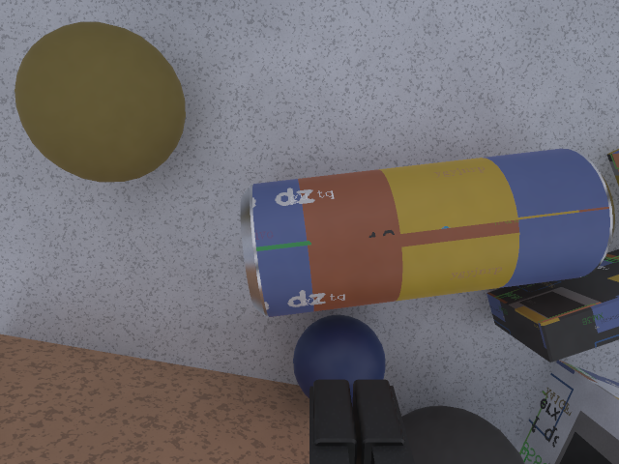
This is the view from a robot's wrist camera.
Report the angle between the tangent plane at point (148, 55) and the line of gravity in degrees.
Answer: ~26°
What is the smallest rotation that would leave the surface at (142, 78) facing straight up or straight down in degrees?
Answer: ~49°
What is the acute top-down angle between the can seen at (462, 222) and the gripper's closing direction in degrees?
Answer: ~6°
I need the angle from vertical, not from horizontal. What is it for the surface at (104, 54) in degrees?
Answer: ~54°
